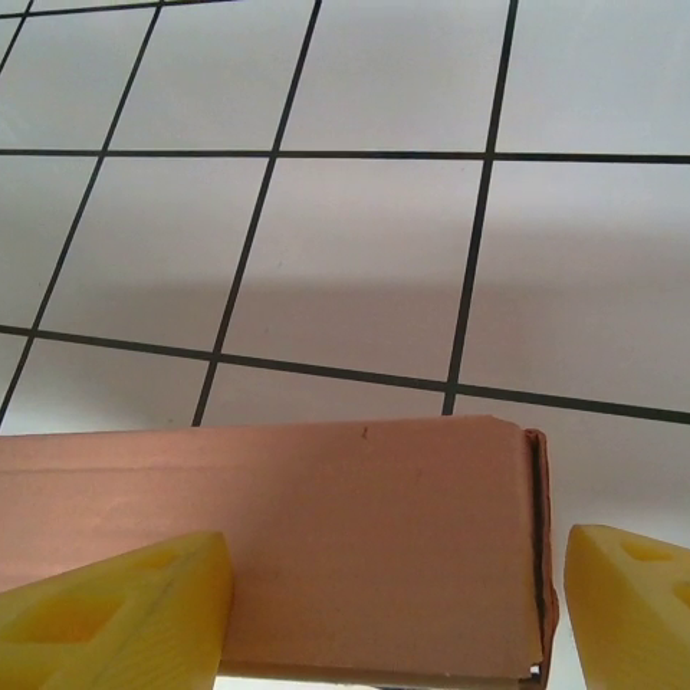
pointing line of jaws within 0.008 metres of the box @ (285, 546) No.
